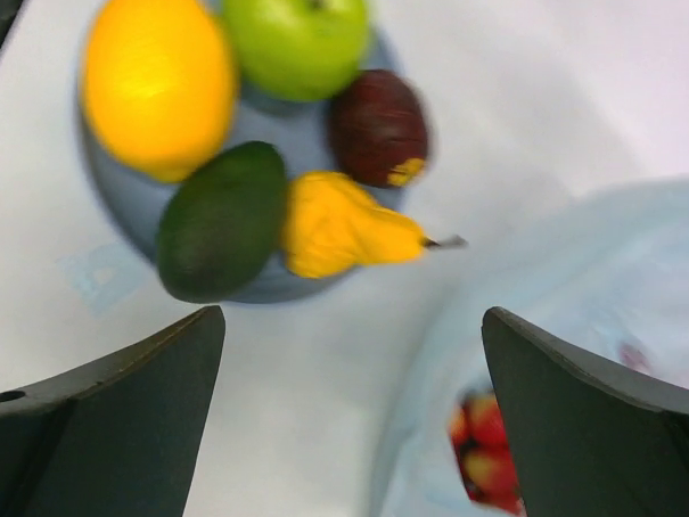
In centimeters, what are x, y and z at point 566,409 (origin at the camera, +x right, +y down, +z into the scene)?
(4.6, 3.1, 9.2)

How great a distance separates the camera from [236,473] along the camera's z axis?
305 mm

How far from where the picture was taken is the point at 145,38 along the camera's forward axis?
0.617 feet

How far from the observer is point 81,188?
23.5 centimetres

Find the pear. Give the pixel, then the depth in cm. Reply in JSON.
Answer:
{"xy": [339, 227], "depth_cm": 23.3}

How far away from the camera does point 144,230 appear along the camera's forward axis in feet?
0.801

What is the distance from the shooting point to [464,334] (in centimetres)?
40.0

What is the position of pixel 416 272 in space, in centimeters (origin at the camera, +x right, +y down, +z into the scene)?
(5.6, 1.0, 36.0)

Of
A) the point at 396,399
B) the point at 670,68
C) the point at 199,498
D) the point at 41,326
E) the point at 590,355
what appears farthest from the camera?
the point at 670,68

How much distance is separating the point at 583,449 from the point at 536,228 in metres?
0.378

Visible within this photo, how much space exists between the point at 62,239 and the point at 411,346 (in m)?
0.254

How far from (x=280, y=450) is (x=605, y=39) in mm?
480

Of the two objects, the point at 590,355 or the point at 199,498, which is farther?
the point at 199,498

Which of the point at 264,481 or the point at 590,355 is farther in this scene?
the point at 264,481

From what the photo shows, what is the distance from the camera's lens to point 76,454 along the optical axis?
74mm

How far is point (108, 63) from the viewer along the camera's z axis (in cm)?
18.9

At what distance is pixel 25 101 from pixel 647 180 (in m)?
0.585

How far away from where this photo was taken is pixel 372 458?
14.34 inches
